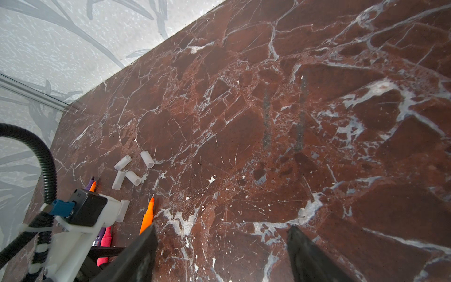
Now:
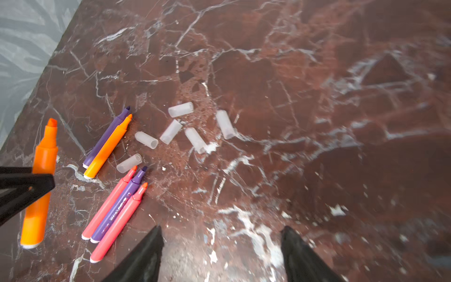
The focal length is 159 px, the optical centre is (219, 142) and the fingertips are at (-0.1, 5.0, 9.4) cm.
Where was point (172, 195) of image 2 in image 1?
[125, 223]
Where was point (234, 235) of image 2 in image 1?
[163, 228]
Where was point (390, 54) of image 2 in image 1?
[219, 79]
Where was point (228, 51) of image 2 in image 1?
[145, 113]
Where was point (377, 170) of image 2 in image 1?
[225, 144]
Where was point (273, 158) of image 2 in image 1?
[176, 166]
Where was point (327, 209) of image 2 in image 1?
[207, 182]
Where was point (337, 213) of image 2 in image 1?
[211, 181]
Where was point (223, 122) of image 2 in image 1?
[145, 158]
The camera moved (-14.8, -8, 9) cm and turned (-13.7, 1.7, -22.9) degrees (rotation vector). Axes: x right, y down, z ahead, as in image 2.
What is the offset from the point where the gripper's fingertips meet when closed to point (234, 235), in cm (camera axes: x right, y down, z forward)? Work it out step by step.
Same point in image 1: (163, 228)
Lens distortion: small
Without the rotation = (163, 228) rotated by (13.7, -1.7, 22.9) degrees = (142, 159)
Parallax in x = 142 - 234 = -92 px
Pixels from centre = 142 - 219 = -77 px
Depth = (focal length * move right - pixels from centre * move ahead) / parallax = (159 * (-14.8) - (-77) * 9) / (-92) = (-2353.2 - (-693)) / (-92) = -1660.2 / (-92) = 18.0 cm
Right of the camera ~ 1.7 cm
Down from the camera ~ 9.9 cm
From the fingertips = (right, down, depth) - fingertips = (1.7, 9.9, 18.0) - (-0.1, 5.0, 9.4) = (1.8, 4.9, 8.6) cm
Between the fingers? no
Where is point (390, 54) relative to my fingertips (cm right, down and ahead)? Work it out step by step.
Same point in image 1: (219, 79)
Lens distortion: small
Without the rotation = (219, 79) rotated by (13.7, -1.7, 22.9) degrees = (250, 36)
Parallax in x = 250 - 390 = -140 px
Pixels from centre = 250 - 219 = 31 px
Depth = (focal length * move right - pixels from centre * move ahead) / parallax = (159 * (-14.8) - 31 * 9) / (-140) = (-2353.2 - 279) / (-140) = -2632.2 / (-140) = 18.8 cm
Right of the camera ~ 20.3 cm
Down from the camera ~ -9.8 cm
From the fingertips = (right, down, depth) - fingertips = (20.3, -9.8, 18.8) - (-0.1, 5.0, 9.4) = (20.4, -14.8, 9.4) cm
Between the fingers? no
